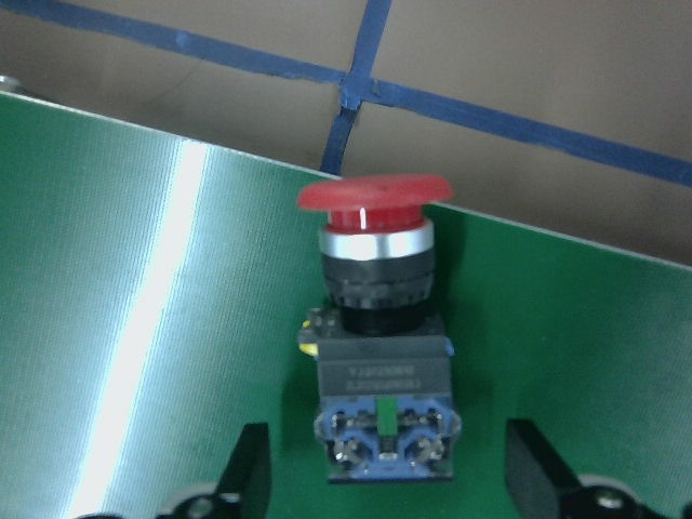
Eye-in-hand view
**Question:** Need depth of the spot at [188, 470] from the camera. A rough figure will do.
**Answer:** 16 cm

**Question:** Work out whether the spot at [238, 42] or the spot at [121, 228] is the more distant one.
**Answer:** The spot at [238, 42]

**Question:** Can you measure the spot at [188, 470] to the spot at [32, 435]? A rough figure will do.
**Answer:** 5 cm

